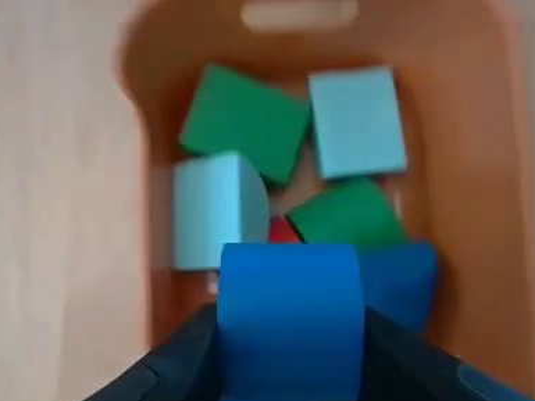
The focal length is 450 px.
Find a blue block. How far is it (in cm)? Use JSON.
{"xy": [359, 138], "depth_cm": 15.1}
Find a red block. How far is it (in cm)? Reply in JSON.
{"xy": [285, 231], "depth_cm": 15.4}
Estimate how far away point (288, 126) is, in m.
0.152
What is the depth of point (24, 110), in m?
0.180
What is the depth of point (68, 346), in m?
0.173
